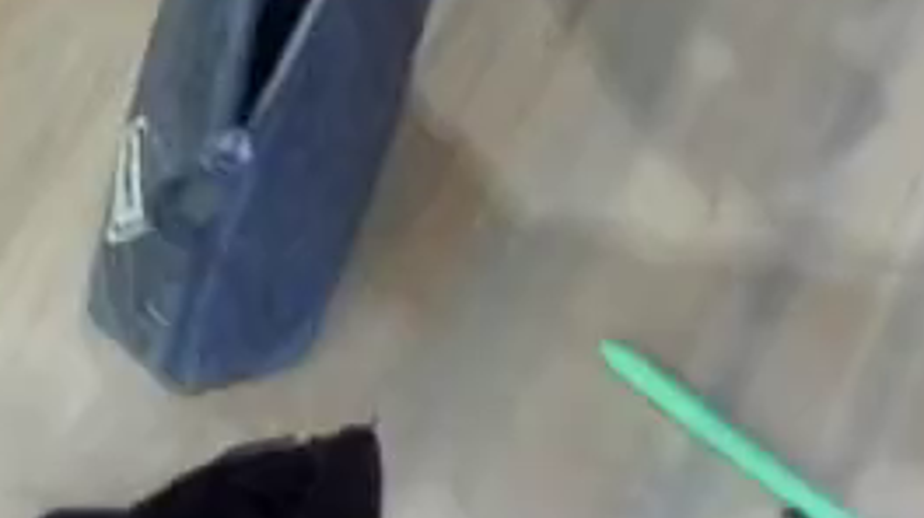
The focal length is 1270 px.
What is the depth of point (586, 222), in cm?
45.5
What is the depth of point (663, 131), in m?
0.467
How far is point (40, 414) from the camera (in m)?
0.425
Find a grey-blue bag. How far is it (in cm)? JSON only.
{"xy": [274, 75], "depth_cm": 35.9}
